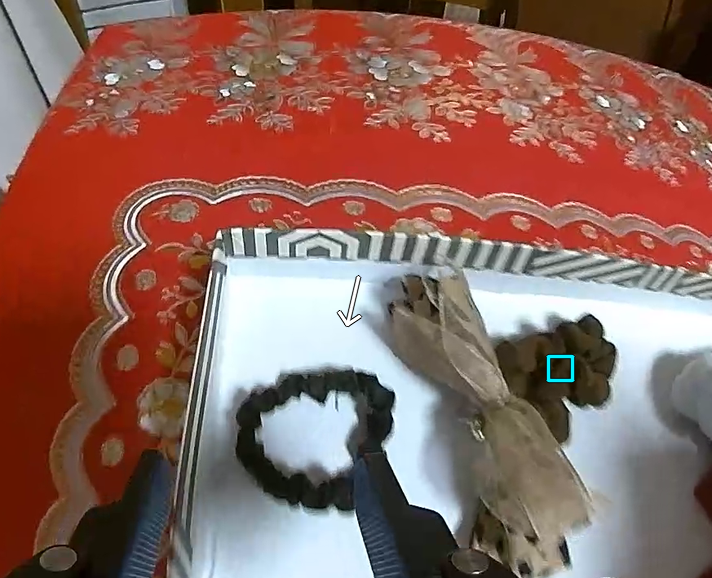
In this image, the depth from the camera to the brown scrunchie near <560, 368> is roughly 211 mm.
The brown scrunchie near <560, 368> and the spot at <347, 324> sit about 101 mm from each other.
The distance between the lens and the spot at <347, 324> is 232 mm.
